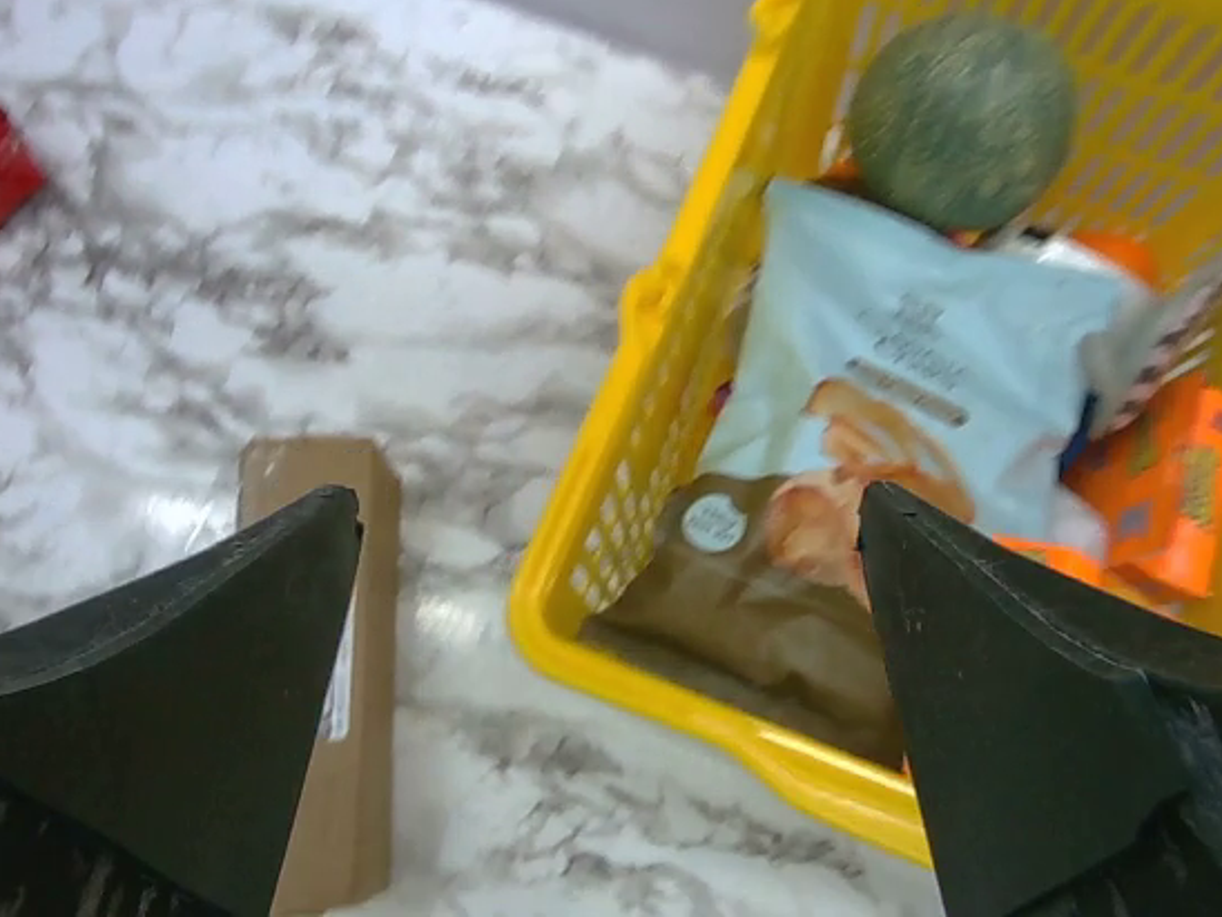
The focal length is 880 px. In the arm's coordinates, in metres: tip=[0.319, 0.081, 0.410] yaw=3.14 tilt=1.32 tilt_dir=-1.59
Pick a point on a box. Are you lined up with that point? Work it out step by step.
Box: pixel (340, 844)
Spot straight below the gripper: (594, 650)
Error right in the image ≈ -0.116 m
Error up in the image ≈ -0.061 m
Image right, in the arm's axes = (cos(yaw), sin(yaw)) = (cos(3.14), sin(3.14)) = (-1.000, 0.002)
Image up, in the arm's axes = (-sin(yaw), cos(yaw)) = (-0.002, -1.000)
Move = error right × image right + error up × image up = -0.116 × (-1.000, 0.002) + (-0.061) × (-0.002, -1.000) = (0.116, 0.061) m
Target = tip + move = (0.319, 0.081) + (0.116, 0.061) = (0.435, 0.142) m
Distance to move = √(0.116² + 0.061²) = 0.131 m
Lined up (within 0.02 m)? 0.131 ≥ 0.02, so no
